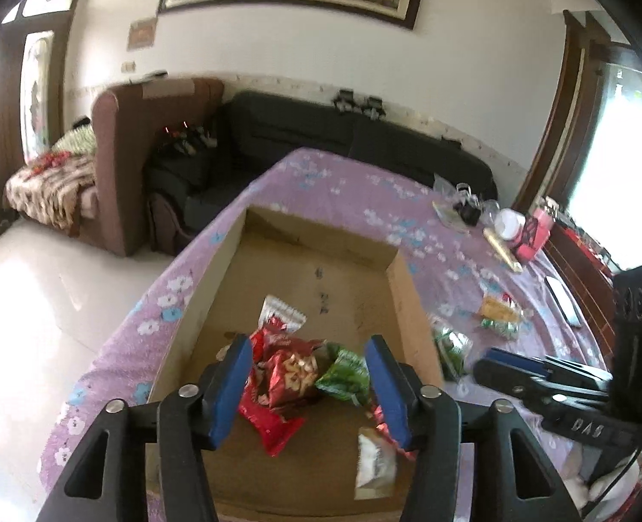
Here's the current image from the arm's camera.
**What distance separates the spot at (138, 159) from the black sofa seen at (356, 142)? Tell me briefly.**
That's roughly 46.7 inches.

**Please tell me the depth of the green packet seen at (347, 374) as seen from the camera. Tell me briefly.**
It's about 6.9 inches away.

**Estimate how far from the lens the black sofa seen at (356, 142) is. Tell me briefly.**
Approximately 56.4 inches.

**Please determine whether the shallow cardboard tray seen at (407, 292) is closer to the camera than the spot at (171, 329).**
No

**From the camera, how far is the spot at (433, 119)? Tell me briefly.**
About 58.6 inches from the camera.

